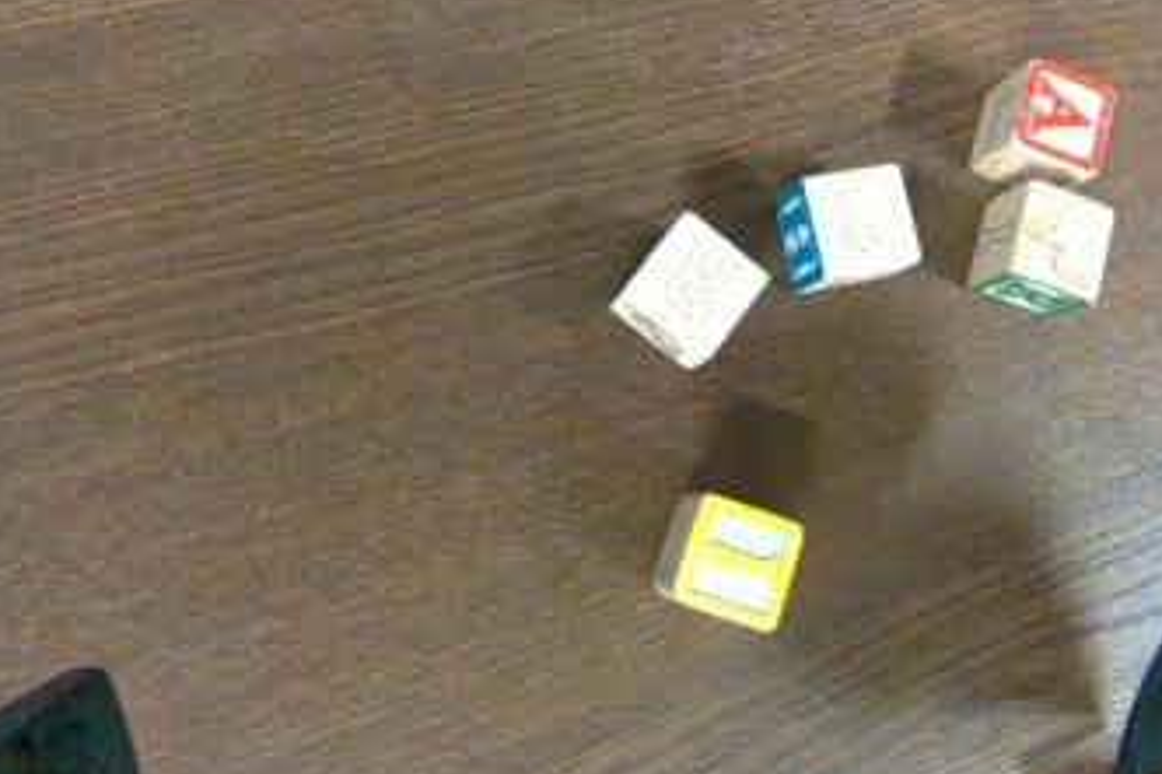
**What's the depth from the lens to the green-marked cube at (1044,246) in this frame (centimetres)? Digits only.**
34

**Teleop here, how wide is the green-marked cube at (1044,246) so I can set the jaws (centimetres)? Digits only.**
4

